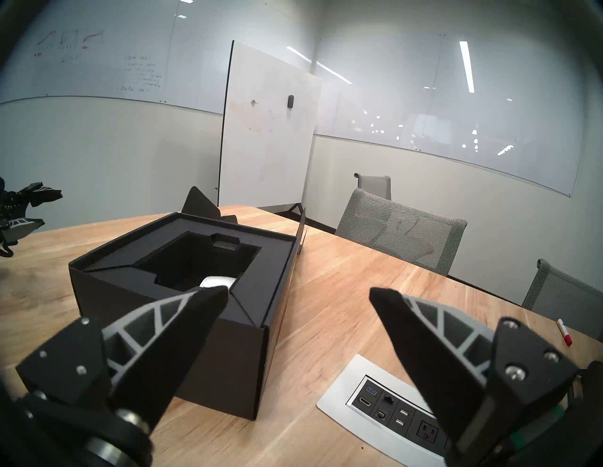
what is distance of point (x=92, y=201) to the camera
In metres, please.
About 1.496m.
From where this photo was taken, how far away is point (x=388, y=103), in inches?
About 89.6in.
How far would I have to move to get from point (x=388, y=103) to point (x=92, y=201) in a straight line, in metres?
About 2.844m.
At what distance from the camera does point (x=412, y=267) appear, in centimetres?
About 71.6cm.
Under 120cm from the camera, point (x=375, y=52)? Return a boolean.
False
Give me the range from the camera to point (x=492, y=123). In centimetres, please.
About 170.9cm.
